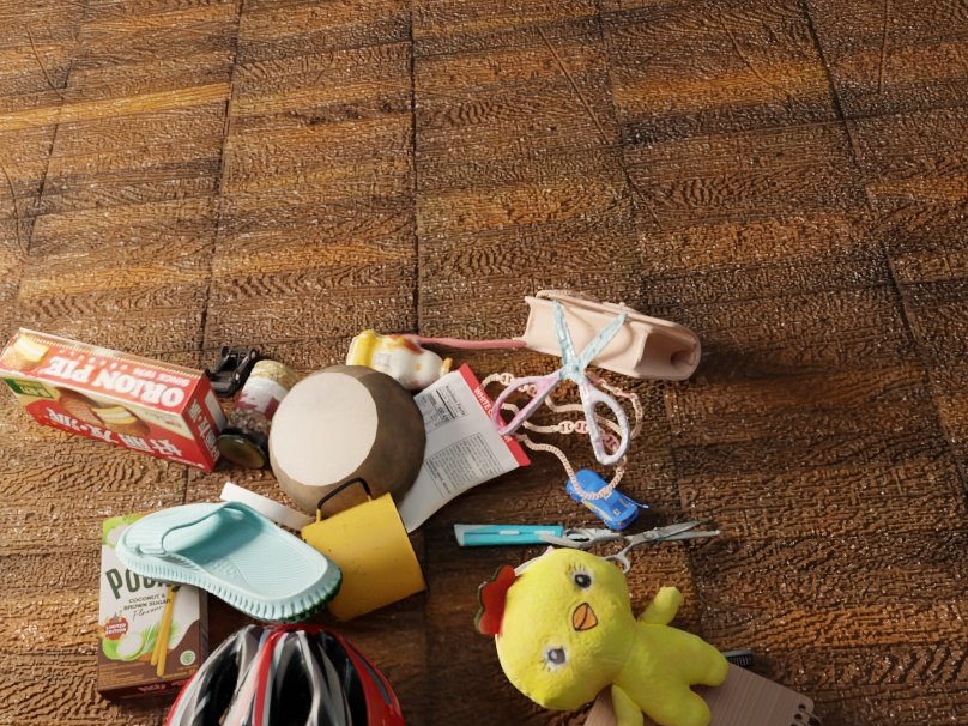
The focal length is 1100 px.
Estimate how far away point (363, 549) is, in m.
0.981
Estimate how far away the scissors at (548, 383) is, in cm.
104.2
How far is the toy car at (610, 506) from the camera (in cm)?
104.0
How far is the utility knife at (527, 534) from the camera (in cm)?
106.0
